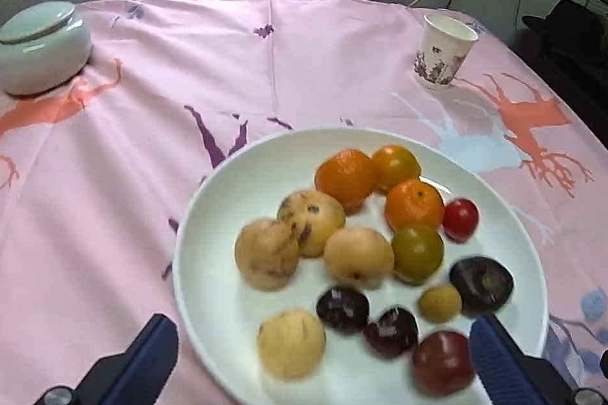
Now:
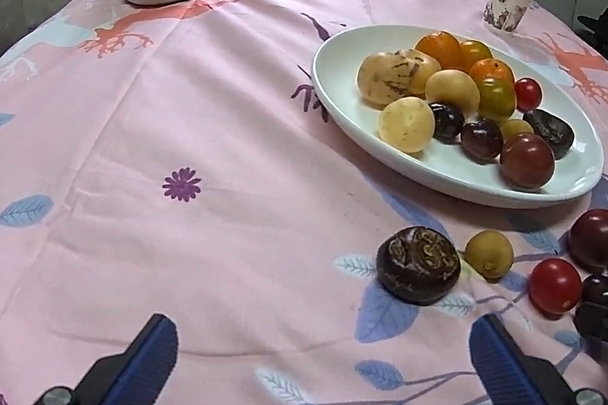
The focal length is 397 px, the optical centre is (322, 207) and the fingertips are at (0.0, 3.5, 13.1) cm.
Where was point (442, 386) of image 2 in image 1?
out of view
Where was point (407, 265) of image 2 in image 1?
out of view
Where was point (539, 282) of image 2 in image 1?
out of view
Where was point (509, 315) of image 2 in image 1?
out of view
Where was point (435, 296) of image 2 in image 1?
out of view
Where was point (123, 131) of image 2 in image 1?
out of view
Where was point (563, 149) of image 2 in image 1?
[497, 308]
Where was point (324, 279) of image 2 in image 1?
out of view
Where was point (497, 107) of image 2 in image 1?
[417, 269]
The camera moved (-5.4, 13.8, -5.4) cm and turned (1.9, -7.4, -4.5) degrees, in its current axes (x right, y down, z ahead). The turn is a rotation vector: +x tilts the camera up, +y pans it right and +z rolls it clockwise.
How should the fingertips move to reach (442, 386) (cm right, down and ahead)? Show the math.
Match in image 1: out of view, so can't triangulate
Estimated depth ≈ 16.4 cm
Right of the camera ≈ 5.5 cm
Down from the camera ≈ 8.2 cm
Offset = (right, down, depth) − fingertips = (5.5, 8.2, 16.4) − (0.0, 3.5, 13.1) = (5.5, 4.7, 3.3) cm
If I closed now, would that point be between the fingertips? no
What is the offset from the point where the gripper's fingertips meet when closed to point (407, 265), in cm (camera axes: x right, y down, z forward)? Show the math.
Match in image 1: out of view, so can't triangulate
Estimated depth ≈ 18.8 cm
Right of the camera ≈ 4.2 cm
Down from the camera ≈ 2.8 cm
Offset = (right, down, depth) − fingertips = (4.2, 2.8, 18.8) − (0.0, 3.5, 13.1) = (4.2, -0.7, 5.7) cm
If I closed now, would that point be between the fingertips? no
